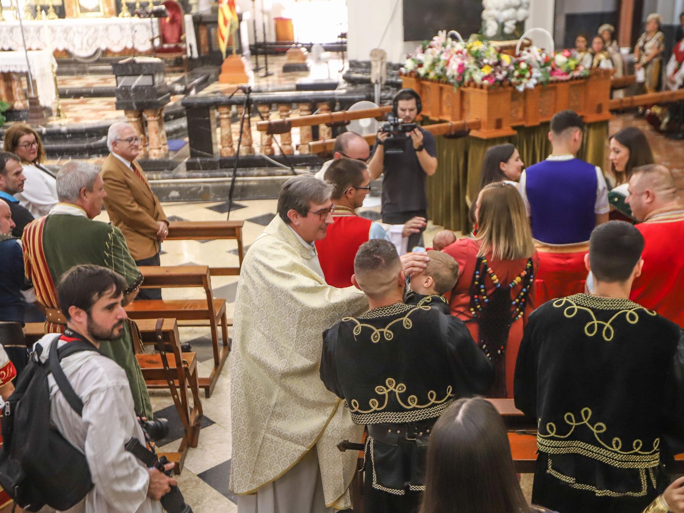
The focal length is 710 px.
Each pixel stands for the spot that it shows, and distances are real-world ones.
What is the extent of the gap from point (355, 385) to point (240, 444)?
71 cm

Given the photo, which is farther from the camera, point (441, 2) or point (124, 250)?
point (441, 2)

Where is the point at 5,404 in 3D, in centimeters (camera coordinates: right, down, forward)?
(-102, 45, 216)

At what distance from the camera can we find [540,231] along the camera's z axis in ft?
13.9

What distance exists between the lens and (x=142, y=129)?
8.79 meters

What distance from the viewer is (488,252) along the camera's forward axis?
3041 mm

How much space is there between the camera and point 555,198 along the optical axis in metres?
4.13

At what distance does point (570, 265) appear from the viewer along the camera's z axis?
4.15m

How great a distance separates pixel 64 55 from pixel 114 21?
1784mm

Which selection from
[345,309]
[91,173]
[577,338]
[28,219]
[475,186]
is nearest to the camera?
[577,338]

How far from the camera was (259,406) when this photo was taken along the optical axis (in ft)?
8.96

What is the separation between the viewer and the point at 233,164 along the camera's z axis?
8.65 metres

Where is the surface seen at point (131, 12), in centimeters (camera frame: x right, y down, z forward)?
(-499, -580, 1687)

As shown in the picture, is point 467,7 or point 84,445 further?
point 467,7

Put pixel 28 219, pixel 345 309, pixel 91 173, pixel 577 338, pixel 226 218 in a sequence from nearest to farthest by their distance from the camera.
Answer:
pixel 577 338, pixel 345 309, pixel 91 173, pixel 28 219, pixel 226 218

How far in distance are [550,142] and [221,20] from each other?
885cm

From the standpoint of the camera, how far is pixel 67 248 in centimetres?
327

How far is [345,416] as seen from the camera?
2727mm

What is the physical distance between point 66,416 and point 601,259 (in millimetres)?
1688

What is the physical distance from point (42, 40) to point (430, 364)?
1581 cm

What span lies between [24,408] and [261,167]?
22.1 feet

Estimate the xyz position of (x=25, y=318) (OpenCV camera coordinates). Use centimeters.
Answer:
(-211, 41, 474)

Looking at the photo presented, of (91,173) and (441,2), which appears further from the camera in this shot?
(441,2)
